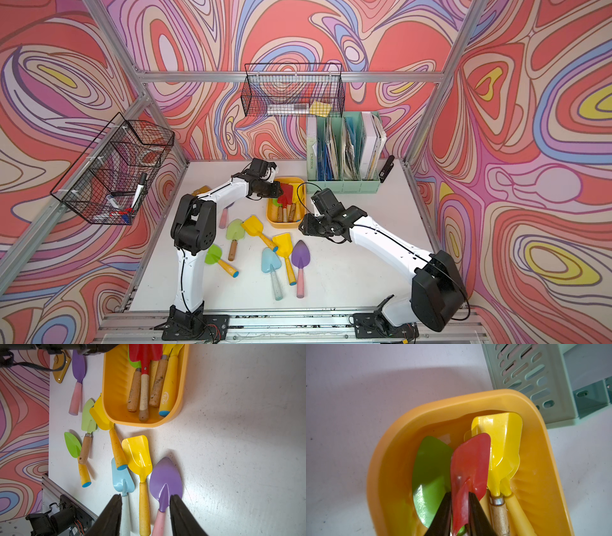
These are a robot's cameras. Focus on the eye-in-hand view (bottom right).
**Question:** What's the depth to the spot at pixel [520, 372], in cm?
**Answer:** approximately 13.5 cm

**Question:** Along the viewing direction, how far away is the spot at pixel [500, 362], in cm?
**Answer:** approximately 15.7 cm

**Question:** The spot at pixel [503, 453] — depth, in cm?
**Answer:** approximately 12.1 cm

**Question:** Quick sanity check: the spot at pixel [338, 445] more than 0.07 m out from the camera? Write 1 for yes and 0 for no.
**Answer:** 1

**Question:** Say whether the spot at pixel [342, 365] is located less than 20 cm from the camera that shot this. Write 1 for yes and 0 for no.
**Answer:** 1

